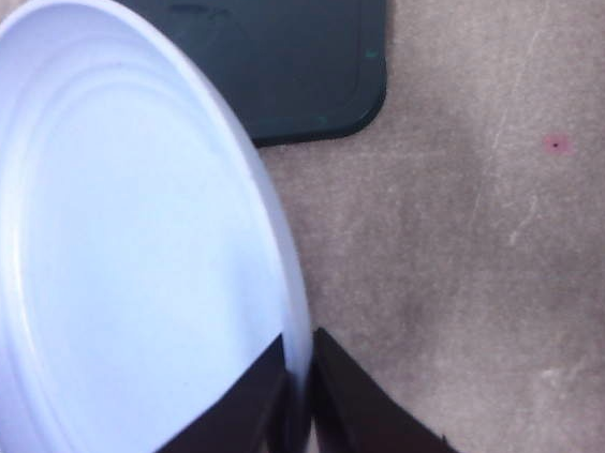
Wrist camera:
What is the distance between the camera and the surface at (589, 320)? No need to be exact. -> I'd estimate 19 centimetres.
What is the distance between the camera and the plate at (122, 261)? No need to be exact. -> I'd estimate 18 centimetres.
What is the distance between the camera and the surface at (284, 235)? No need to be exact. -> I'd estimate 10 centimetres.
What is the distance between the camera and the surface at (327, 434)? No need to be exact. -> I'd estimate 9 centimetres.
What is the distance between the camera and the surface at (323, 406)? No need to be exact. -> I'd estimate 9 centimetres.
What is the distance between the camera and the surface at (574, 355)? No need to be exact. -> I'd estimate 19 centimetres.
